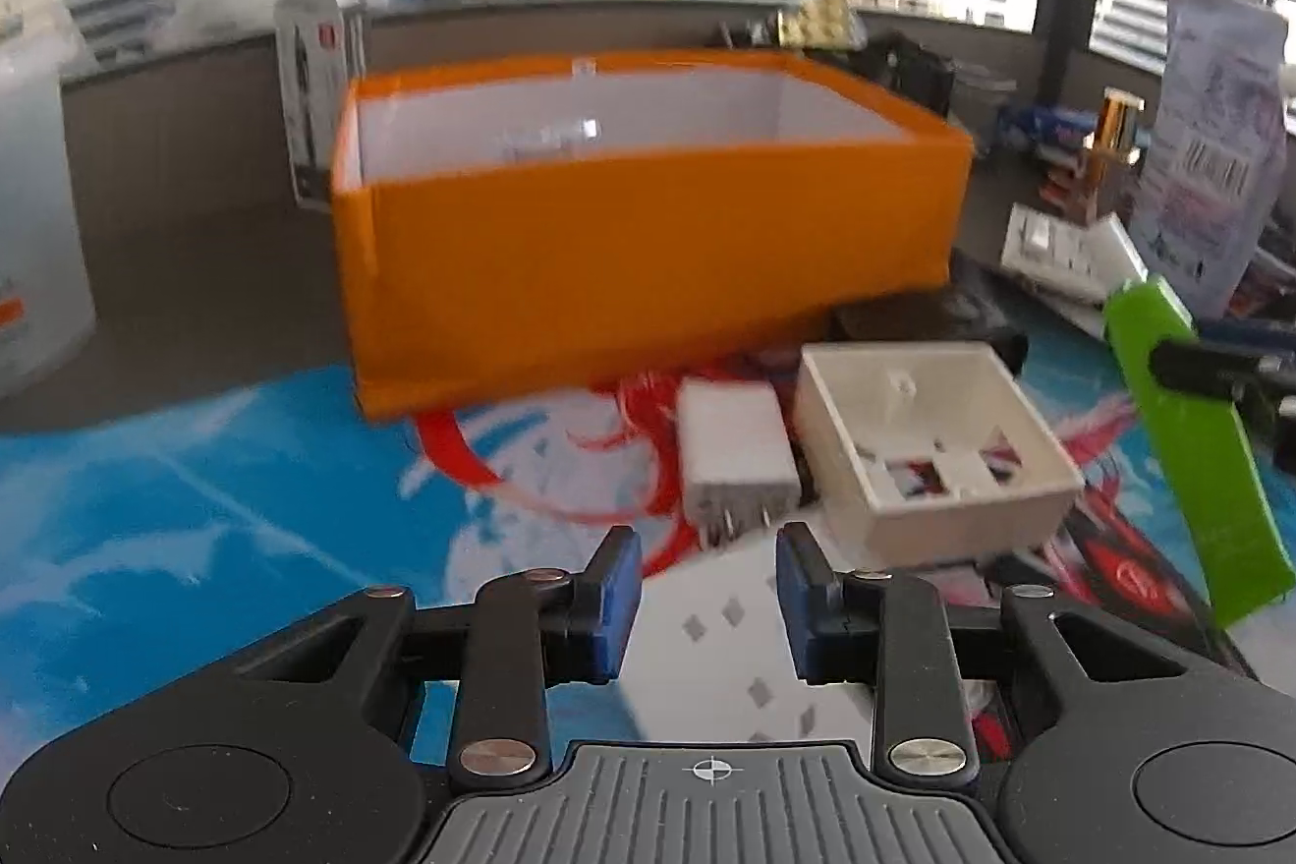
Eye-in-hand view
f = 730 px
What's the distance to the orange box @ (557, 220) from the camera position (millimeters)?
Approx. 258 mm
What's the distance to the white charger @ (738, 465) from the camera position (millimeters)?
Approx. 247 mm
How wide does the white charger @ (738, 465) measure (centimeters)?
Approx. 3.9 cm
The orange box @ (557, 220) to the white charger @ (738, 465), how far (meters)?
Approx. 0.108 m
